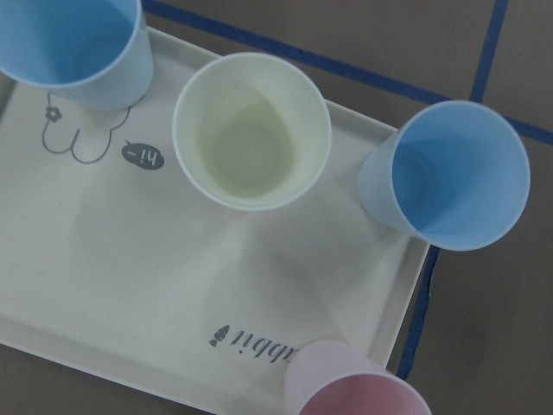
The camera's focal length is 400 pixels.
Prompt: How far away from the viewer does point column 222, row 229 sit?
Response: 0.271 m

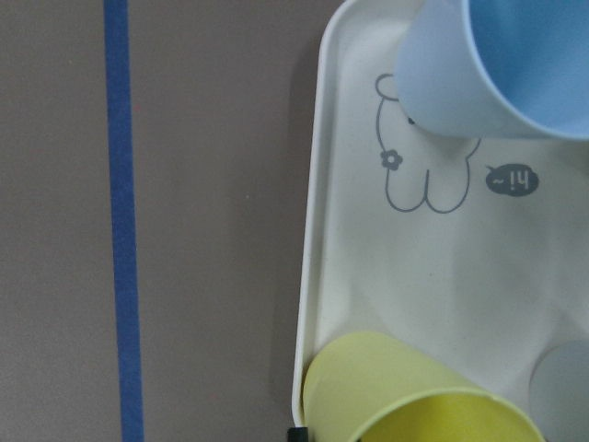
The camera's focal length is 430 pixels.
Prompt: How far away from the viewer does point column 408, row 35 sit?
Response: 0.178 m

